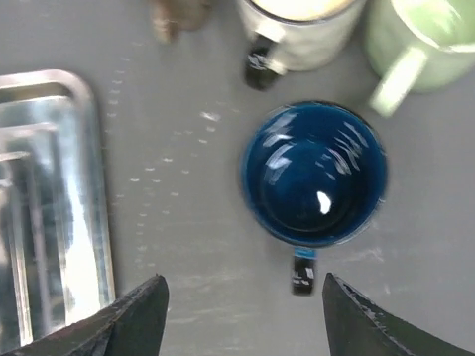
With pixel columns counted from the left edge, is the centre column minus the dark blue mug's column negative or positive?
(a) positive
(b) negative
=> (b)
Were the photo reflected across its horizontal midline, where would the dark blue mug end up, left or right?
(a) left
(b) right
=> (b)
